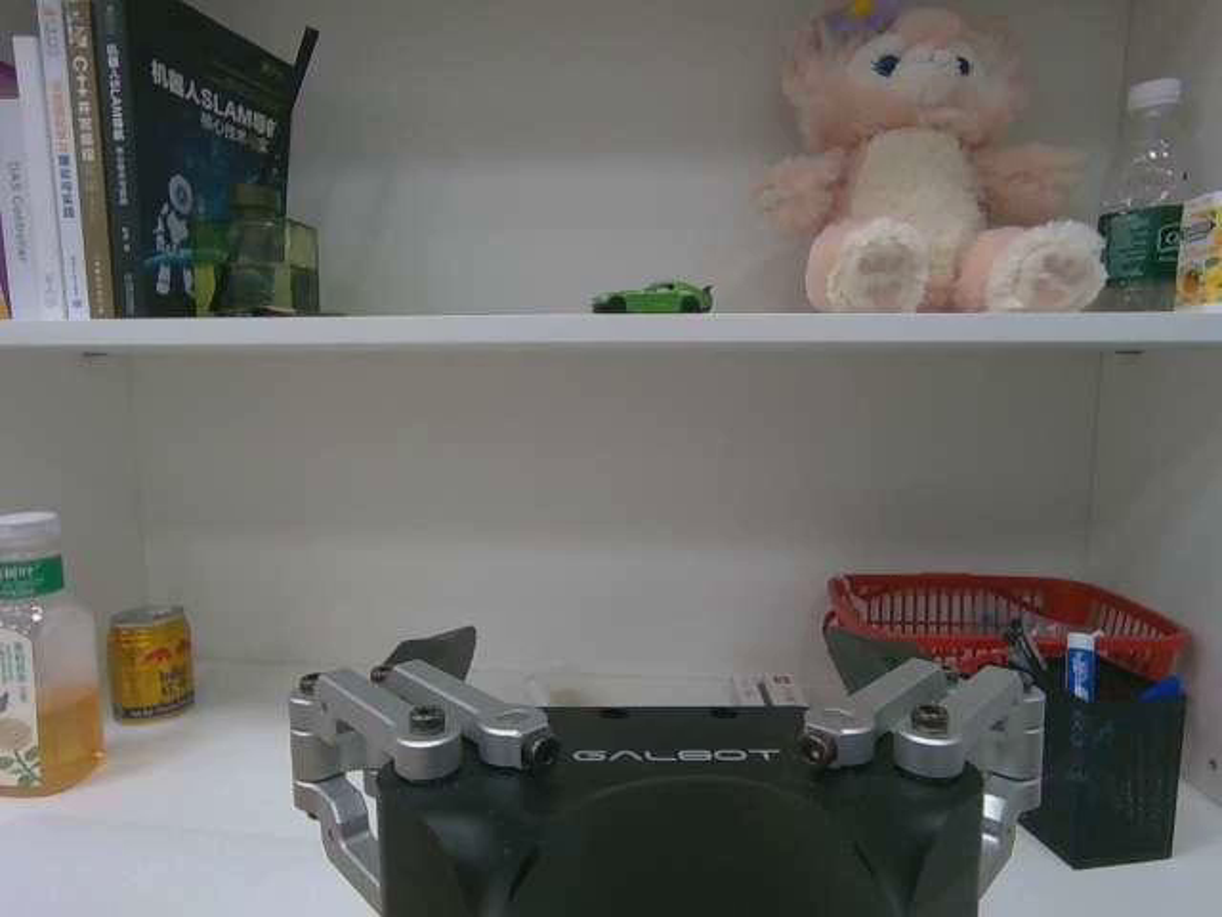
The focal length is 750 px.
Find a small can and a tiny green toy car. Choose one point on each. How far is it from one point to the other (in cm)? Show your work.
Small can: pixel (149, 639), depth ~ 65.5 cm
Tiny green toy car: pixel (669, 297), depth ~ 50.3 cm
Offset across the image ~ 51.6 cm
Depth offset = 65.5 - 50.3 = 15.2 cm
Straight-line distance = sqrt(offset across the image**2 + depth offset**2) = sqrt(51.6**2 + 15.2**2) = 53.8 cm
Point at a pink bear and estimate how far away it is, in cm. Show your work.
Pixel: (905, 180)
Edges: (783, 162), (1079, 159)
Apparent size = sqrt((1079 - 783)**2 + (162 - 159)**2) = 296 px
Physical size ~ 22.1 cm
Depth = focal length * physical size / apparent size = 750 * 22.1 / 296 = 56.0 cm
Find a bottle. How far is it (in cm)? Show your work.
Pixel: (48, 639)
Edges: (51, 514), (51, 793)
Apparent size = 793 - 514 = 279 px
Physical size ~ 20.5 cm
Depth = focal length * physical size / apparent size = 750 * 20.5 / 279 = 55.1 cm
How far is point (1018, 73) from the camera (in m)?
0.600
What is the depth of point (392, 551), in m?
0.773
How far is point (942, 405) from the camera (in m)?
0.709
